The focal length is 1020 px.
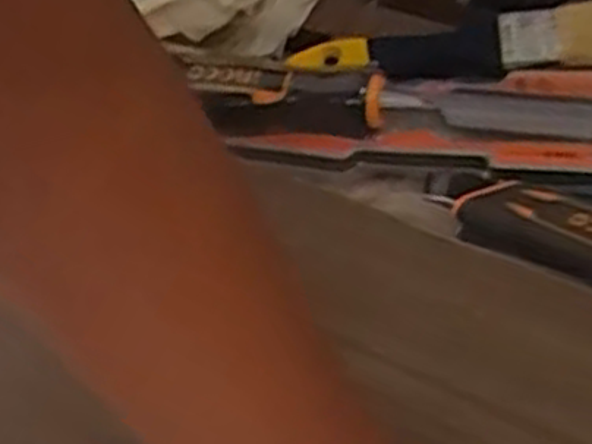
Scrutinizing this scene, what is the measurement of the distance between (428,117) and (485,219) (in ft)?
0.267

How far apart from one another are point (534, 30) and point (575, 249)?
0.158 metres

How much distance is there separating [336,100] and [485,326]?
0.179 meters

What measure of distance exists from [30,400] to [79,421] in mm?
25

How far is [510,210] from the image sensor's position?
18.42 inches

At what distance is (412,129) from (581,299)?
0.502ft

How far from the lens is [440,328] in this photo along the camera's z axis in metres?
0.414

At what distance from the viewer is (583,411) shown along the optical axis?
1.211 ft

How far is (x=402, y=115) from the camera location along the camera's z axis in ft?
1.773

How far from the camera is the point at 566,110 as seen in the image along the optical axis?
0.519 metres

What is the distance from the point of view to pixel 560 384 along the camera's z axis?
15.05 inches

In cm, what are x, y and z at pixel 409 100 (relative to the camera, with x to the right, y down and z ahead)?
(5.9, -6.2, 53.8)

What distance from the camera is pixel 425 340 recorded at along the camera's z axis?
1.343 feet

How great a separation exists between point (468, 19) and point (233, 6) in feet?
0.426

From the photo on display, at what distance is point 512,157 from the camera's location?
1.713 ft

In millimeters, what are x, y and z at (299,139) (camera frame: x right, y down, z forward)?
(2, -43, 556)

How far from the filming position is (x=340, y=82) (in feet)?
1.794

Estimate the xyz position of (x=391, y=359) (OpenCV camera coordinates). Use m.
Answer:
(0.038, 0.055, 0.403)
